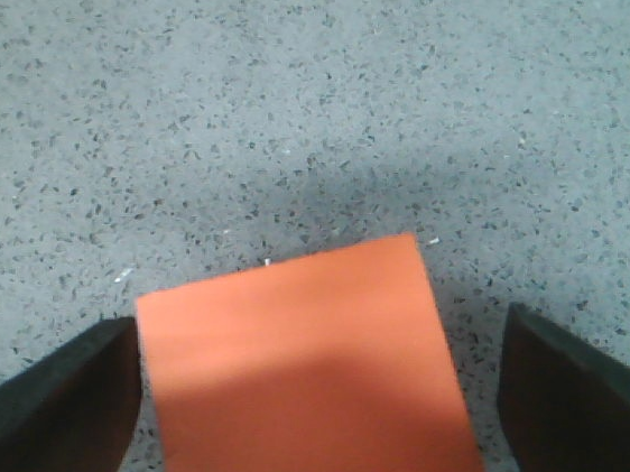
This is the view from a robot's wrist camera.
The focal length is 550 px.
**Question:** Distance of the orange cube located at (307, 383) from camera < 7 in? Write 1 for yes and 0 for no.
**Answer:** 1

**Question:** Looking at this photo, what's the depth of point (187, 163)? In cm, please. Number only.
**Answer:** 18.4

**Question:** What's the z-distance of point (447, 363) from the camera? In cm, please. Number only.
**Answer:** 11.1

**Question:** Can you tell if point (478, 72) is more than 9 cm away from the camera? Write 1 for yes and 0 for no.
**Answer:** 1

